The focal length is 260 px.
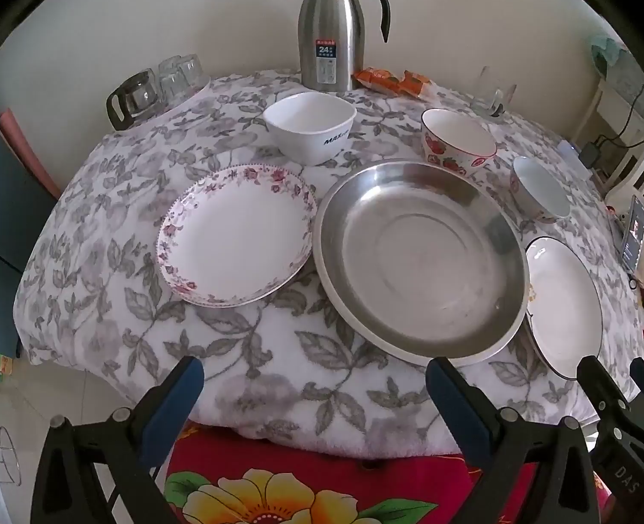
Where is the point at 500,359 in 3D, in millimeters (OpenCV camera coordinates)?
(186, 95, 212)

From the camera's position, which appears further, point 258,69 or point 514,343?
point 258,69

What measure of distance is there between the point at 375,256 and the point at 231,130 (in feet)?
1.061

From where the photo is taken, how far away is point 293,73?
505mm

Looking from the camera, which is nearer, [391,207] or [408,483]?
[408,483]

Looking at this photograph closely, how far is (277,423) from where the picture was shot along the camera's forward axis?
18.9 centimetres

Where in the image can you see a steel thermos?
[331, 36]

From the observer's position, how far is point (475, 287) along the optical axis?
0.247 metres

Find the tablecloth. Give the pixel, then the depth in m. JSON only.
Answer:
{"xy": [271, 353], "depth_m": 0.221}

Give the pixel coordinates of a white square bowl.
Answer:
[310, 128]

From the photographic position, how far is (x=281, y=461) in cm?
16.6

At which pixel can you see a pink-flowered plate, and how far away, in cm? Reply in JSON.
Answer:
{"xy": [237, 235], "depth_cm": 28.2}

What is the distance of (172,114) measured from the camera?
437 mm

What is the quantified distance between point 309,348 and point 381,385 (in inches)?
2.87

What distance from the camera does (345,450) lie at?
17.5 cm

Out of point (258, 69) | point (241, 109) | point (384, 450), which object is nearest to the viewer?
point (384, 450)

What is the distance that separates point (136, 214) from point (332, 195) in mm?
278

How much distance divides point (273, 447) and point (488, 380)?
8.32 inches

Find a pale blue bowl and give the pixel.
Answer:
[539,188]

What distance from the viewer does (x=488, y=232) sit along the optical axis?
271 mm

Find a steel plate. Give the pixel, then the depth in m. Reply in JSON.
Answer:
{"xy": [421, 259], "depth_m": 0.264}

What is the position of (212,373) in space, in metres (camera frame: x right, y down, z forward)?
(-0.100, 0.101, 0.210)

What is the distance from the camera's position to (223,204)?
0.999ft
